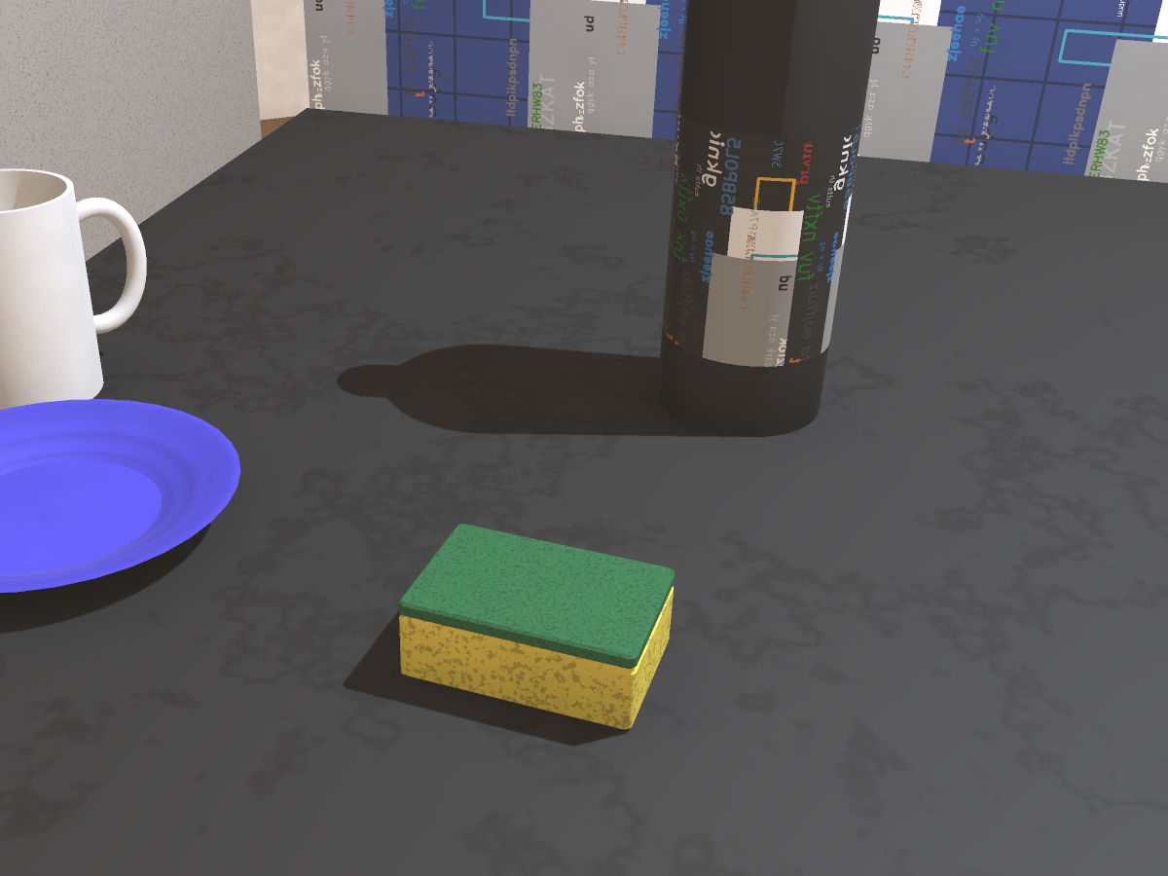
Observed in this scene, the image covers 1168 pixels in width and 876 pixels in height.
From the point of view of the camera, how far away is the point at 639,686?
0.454 metres

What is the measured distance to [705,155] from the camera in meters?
0.597

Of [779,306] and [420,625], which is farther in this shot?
[779,306]

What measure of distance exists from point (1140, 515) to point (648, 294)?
334mm

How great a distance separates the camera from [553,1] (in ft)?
3.727

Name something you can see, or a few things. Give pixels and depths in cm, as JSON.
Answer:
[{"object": "sponge", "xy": [537, 624], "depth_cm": 45.1}]

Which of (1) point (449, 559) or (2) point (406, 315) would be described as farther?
(2) point (406, 315)

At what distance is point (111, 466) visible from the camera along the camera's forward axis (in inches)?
23.29

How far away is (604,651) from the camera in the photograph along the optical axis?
17.30 inches

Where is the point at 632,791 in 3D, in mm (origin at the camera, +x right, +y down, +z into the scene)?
(16, 119, 428)

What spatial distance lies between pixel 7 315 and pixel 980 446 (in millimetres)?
486

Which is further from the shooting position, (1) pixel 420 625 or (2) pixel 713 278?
(2) pixel 713 278

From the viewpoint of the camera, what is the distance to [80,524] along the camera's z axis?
548 mm

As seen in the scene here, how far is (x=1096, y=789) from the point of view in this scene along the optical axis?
0.439 m

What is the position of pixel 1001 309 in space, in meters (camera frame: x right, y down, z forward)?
(0.269, -0.083, 0.820)

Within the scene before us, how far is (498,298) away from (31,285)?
11.21 inches

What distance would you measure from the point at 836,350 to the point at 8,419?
449mm

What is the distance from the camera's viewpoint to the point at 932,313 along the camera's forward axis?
2.650ft
